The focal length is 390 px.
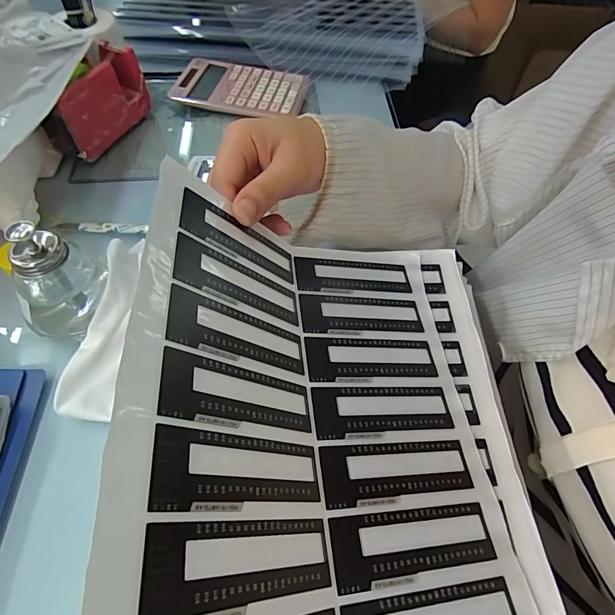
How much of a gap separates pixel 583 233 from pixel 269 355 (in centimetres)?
22.3

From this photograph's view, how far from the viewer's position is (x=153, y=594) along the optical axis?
0.119 meters

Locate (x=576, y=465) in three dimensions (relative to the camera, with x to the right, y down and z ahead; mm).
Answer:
(178, 104, 262)

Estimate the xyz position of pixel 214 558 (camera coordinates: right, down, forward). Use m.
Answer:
(-0.033, 0.088, 0.138)

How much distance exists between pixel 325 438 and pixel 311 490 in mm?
28

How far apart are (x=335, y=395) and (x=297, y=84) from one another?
18.34 inches

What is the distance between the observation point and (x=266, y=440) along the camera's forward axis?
0.180 m

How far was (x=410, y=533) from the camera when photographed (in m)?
0.193

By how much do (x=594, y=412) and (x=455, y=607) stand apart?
15.9 centimetres

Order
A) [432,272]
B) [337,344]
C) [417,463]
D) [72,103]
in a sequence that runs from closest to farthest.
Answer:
[417,463] → [337,344] → [432,272] → [72,103]

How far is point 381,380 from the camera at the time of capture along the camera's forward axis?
0.237m

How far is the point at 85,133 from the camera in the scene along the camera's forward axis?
427 mm

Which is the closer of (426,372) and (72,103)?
(426,372)

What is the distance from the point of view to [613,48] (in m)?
0.238

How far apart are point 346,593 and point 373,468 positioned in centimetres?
5.5

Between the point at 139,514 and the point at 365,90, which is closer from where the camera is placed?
the point at 139,514

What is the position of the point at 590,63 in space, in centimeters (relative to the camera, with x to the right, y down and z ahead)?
(18.6, -16.1, 25.0)

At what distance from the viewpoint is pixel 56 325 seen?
32.2 cm

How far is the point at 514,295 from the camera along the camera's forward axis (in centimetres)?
30.4

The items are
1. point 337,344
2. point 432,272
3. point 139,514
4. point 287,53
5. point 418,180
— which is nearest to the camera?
point 139,514

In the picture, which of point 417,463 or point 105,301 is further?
point 105,301

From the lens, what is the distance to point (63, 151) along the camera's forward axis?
0.454 m

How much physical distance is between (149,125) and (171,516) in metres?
0.514
